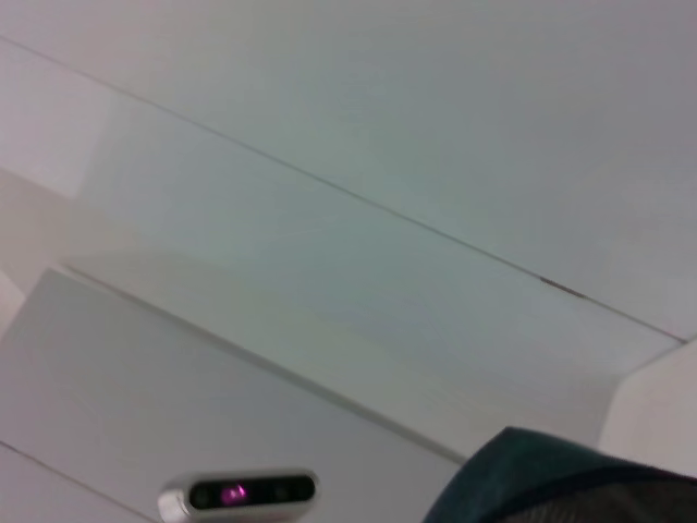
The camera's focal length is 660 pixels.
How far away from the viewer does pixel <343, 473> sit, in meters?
Approximately 1.394 meters.

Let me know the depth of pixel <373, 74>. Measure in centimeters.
It's about 49.4 centimeters away.

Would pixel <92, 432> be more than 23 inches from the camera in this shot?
Yes.

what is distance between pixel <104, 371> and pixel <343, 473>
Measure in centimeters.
~56.7 centimeters

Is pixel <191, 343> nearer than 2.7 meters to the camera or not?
Yes.

